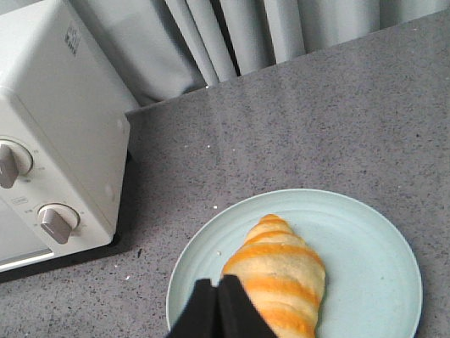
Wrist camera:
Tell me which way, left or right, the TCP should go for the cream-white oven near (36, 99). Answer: left
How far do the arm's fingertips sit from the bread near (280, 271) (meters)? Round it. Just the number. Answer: 0.21
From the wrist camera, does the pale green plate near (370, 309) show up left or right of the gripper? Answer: right
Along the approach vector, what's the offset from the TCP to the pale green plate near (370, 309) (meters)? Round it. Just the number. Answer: 0.17
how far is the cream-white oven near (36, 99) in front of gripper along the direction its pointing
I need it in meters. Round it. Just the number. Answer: 0.25
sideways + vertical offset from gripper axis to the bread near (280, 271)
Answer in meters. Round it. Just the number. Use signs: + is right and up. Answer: (0.05, -0.09)
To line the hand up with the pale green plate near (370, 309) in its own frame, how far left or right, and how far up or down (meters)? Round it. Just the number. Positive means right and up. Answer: (0.12, -0.12)
